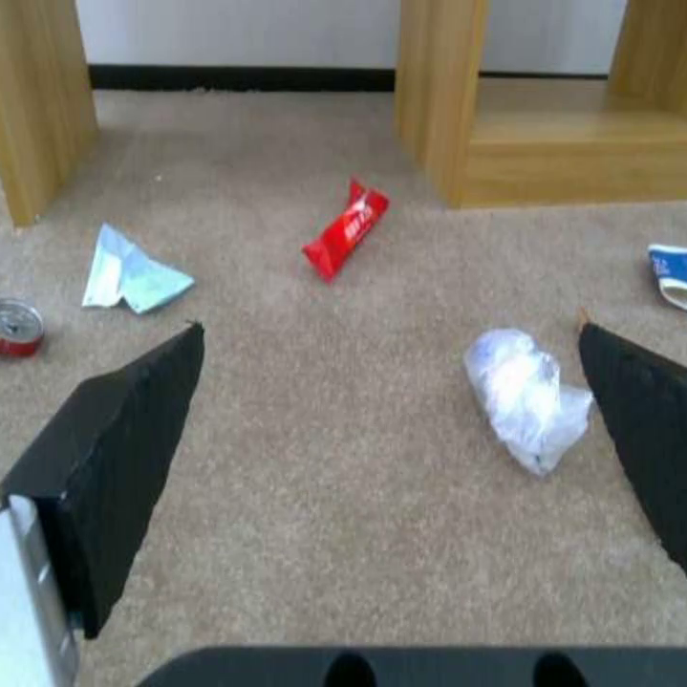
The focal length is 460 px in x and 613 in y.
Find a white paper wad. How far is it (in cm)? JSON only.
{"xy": [527, 397], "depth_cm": 40.5}
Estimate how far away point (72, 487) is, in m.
0.07
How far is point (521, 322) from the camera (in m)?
0.59
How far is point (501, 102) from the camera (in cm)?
95.0
